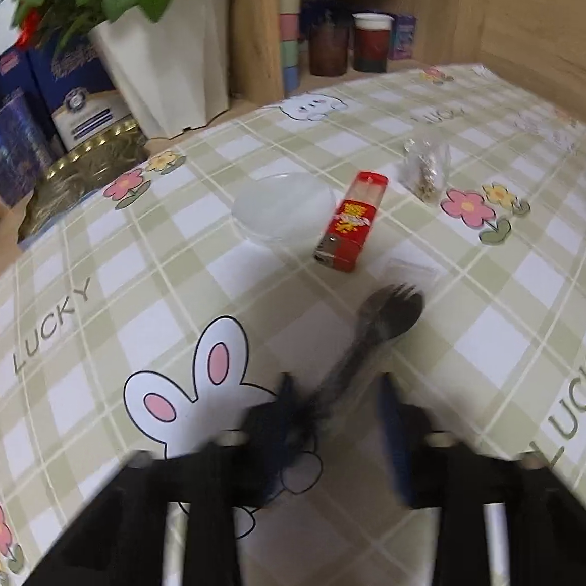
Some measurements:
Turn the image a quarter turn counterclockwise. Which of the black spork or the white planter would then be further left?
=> The white planter
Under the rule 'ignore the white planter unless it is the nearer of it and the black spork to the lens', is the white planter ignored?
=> Yes
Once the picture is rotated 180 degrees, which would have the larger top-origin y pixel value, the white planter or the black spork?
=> The white planter
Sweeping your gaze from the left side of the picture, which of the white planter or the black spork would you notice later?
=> The black spork
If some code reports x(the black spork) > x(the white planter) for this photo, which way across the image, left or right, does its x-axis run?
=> Right
